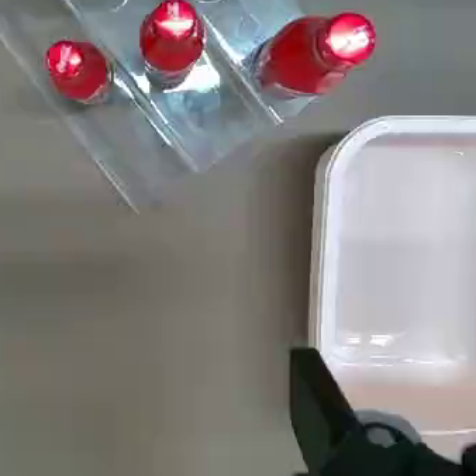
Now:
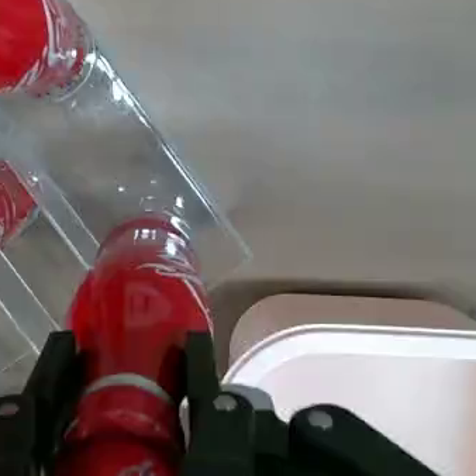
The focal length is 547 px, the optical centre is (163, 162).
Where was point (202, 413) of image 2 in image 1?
on the gripper
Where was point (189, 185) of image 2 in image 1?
hidden
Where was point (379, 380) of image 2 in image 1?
[422, 202]
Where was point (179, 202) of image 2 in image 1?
hidden
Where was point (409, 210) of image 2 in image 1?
[439, 77]
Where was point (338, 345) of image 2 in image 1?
[407, 126]
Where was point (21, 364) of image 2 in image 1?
[162, 201]
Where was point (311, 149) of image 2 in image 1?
hidden
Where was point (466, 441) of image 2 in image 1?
out of view
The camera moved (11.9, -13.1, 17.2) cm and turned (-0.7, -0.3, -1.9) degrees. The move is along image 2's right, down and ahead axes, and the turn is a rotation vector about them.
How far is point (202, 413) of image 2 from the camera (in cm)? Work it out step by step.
Same point in image 1: it moves with the camera, so can't triangulate
Estimated depth: about 10.4 cm
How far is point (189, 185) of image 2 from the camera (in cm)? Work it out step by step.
Same point in image 1: hidden, so can't triangulate
Estimated depth: about 43.6 cm
